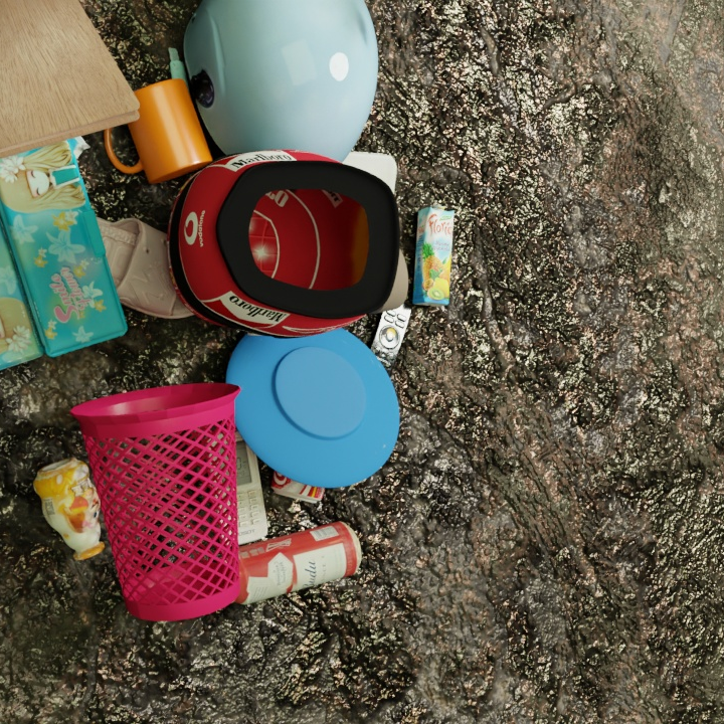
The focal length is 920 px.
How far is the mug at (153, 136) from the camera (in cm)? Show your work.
Edges: (106, 152), (198, 118)
Real span: about 11.2 cm
Span in the image = sqrt((198 - 106)^2 + (152 - 118)^2) = 98 px
Distance from the camera = focal length * real span / span in the image = 920 * 11.2 / 98 = 105.1 cm
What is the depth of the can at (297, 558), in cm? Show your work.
Edges: (240, 576), (359, 543)
Real span: about 14.9 cm
Span in the image = sqrt((359 - 240)^2 + (576 - 543)^2) = 123 px
Distance from the camera = focal length * real span / span in the image = 920 * 14.9 / 123 = 111.4 cm
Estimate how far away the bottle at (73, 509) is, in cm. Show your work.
Edges: (56, 462), (88, 558)
Real span: about 11.2 cm
Span in the image = sqrt((88 - 56)^2 + (558 - 462)^2) = 101 px
Distance from the camera = focal length * real span / span in the image = 920 * 11.2 / 101 = 102.0 cm
